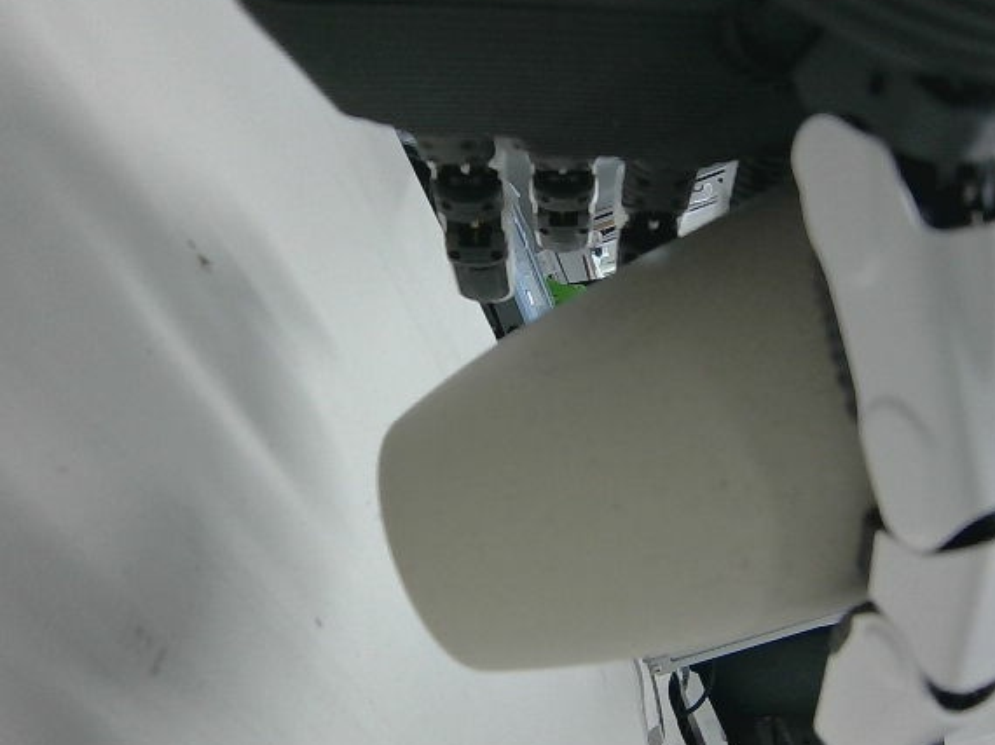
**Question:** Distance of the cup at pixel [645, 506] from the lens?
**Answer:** 11.0 cm

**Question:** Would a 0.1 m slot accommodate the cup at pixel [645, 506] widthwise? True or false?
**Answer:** true

